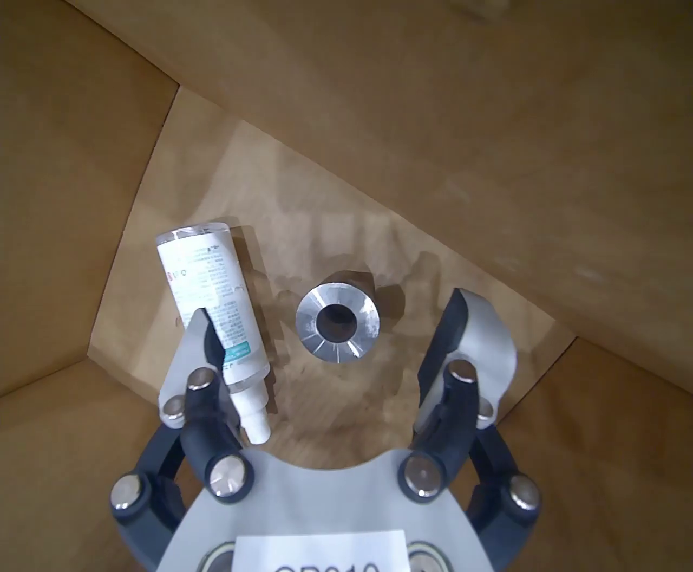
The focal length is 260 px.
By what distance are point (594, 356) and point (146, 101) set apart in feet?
0.948

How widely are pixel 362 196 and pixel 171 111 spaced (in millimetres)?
128

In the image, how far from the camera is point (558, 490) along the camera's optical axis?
0.393 feet

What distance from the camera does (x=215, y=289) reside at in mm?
141

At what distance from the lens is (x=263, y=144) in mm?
157

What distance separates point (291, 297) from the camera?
0.173 m

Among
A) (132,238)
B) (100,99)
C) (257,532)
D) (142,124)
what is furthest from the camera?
(132,238)

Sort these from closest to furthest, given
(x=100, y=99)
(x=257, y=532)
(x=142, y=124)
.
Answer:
(x=257, y=532)
(x=100, y=99)
(x=142, y=124)

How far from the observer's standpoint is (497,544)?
5.8 centimetres

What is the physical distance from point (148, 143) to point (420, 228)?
16.7 cm

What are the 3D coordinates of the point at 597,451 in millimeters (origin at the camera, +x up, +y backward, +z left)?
(-82, -115, -128)

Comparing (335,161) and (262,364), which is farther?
(262,364)

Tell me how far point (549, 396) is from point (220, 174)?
24.8cm

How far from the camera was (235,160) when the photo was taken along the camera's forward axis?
161 mm

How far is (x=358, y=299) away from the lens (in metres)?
0.118

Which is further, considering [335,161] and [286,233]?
[286,233]

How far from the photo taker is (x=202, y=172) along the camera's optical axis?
165mm

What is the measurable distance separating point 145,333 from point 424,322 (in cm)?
19.9

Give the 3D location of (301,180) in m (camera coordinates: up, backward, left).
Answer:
(0.062, -0.158, 0.021)

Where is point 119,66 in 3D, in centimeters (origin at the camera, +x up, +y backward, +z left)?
(10.0, -11.0, 9.9)

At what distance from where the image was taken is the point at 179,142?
161mm

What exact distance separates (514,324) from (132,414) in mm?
269

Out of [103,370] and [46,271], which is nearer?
[46,271]
